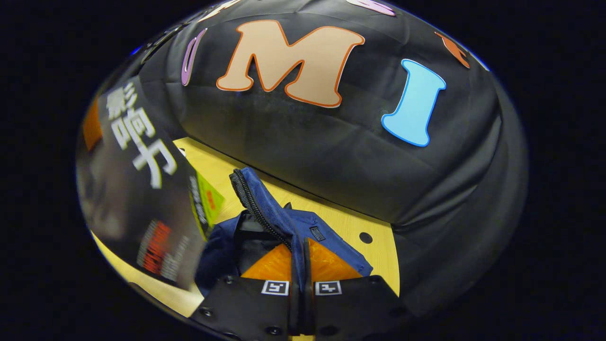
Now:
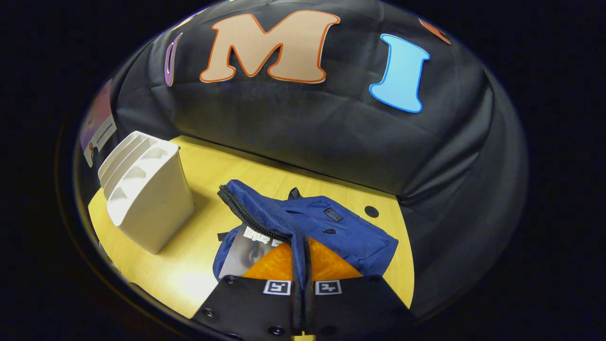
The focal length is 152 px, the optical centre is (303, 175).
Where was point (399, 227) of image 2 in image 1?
[390, 252]
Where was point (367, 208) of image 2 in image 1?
[362, 234]
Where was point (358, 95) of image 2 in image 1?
[369, 125]
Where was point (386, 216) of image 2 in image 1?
[379, 243]
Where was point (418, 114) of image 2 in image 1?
[424, 148]
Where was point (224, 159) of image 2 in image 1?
[226, 170]
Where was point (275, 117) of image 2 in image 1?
[284, 137]
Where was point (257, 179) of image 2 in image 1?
hidden
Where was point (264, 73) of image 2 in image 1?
[281, 90]
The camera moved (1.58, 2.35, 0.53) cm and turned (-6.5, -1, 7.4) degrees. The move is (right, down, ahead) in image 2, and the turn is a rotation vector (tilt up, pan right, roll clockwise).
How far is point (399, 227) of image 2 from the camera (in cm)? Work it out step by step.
Same point in image 1: (390, 252)
Lens distortion: too large to triangulate
Depth ≈ 39.4 cm
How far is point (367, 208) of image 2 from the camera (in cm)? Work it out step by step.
Same point in image 1: (362, 234)
Lens distortion: too large to triangulate
Depth ≈ 44.6 cm
